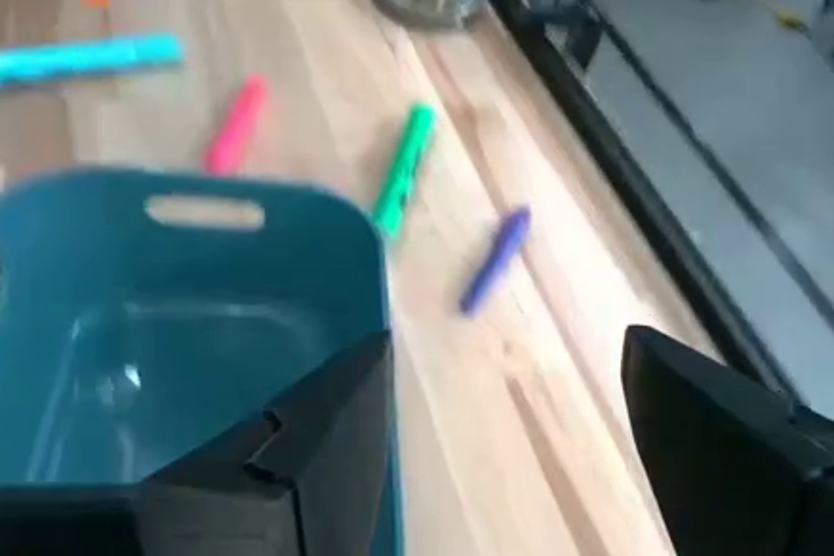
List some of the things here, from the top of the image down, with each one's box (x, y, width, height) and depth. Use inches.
1. pink marker: [206, 76, 61, 99], 14.2 in
2. green marker: [373, 103, 61, 137], 14.5 in
3. purple marker: [461, 206, 70, 110], 14.9 in

